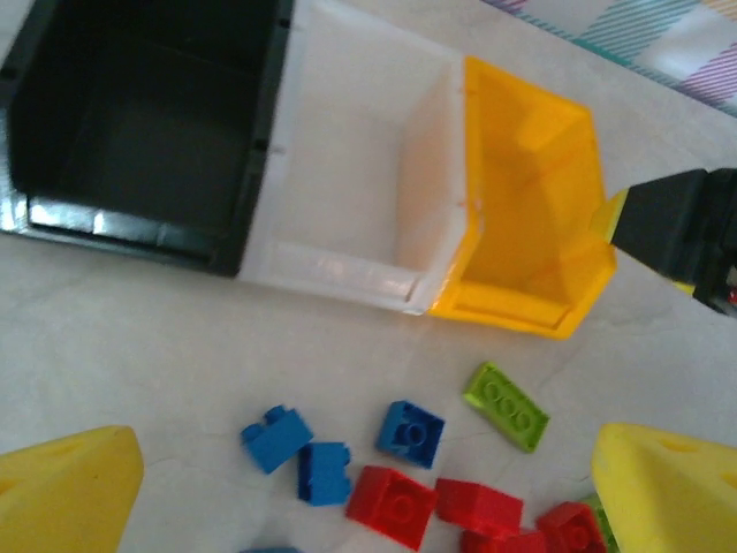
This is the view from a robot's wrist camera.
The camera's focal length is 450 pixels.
If the image is given a quarter turn clockwise, would the blue brick at pixel (272, 444) end up below or above the red lego at pixel (469, 506)?
Above
If someone who confuses left with right were asked to point at the object on the right here, which would they point at, the blue brick at pixel (272, 444) or the red lego at pixel (469, 506)?
The blue brick
